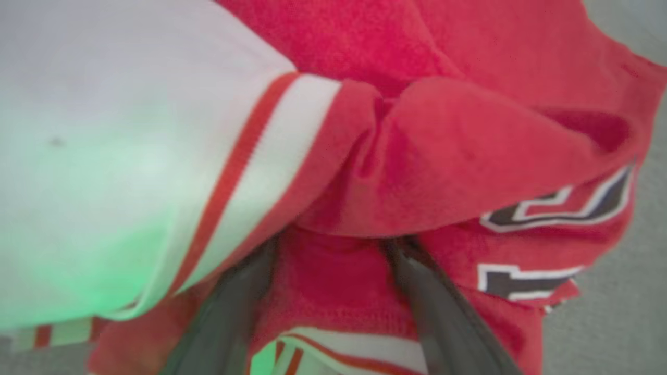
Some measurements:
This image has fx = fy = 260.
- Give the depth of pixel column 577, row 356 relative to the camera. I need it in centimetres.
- 14.3 centimetres
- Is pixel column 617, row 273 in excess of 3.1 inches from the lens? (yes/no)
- yes
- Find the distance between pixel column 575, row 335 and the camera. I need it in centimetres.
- 14.3 centimetres
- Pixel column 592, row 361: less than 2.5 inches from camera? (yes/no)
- no
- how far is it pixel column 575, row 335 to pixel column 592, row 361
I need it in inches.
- 1.0 inches
